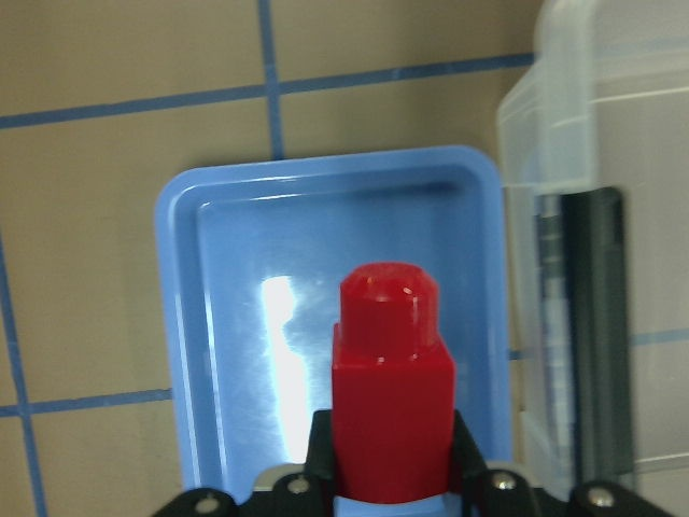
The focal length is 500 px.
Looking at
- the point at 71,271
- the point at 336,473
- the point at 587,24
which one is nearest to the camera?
the point at 336,473

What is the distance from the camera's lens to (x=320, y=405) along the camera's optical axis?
1.386 feet

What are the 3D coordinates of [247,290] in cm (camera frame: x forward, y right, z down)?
(41.2, -8.3, 2.5)

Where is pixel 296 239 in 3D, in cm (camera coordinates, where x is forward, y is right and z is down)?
(40.8, -4.2, -1.7)

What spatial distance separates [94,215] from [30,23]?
15.8 centimetres

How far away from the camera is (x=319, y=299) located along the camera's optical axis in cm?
41.4

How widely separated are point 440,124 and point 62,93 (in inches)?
11.93

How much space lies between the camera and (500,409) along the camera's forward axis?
39.4cm

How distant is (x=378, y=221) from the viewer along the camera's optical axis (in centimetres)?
40.7

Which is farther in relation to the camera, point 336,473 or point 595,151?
point 595,151

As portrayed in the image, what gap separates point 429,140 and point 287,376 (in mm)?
227

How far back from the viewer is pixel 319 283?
0.412 m

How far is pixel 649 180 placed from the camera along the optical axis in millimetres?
406

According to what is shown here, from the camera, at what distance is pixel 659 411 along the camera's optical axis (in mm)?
426

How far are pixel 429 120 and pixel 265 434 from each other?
295 millimetres

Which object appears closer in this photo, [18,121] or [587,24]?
[587,24]

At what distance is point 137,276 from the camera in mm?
411

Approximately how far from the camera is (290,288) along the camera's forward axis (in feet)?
1.353

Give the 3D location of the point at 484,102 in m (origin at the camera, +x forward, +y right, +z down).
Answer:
(0.400, 0.110, -0.126)

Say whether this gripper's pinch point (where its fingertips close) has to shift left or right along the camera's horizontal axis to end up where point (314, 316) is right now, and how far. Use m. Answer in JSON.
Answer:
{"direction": "left", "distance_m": 0.039}

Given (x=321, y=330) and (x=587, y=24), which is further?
(x=321, y=330)

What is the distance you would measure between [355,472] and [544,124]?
0.195 meters

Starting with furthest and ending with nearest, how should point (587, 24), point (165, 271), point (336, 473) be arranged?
point (165, 271) → point (587, 24) → point (336, 473)

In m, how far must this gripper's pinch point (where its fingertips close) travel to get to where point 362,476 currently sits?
0.030

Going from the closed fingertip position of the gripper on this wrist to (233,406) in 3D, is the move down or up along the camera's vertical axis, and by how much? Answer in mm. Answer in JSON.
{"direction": "down", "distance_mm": 66}

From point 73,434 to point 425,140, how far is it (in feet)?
1.264

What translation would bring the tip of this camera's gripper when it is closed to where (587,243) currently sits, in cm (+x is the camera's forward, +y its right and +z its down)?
(7.7, 10.1, -6.5)
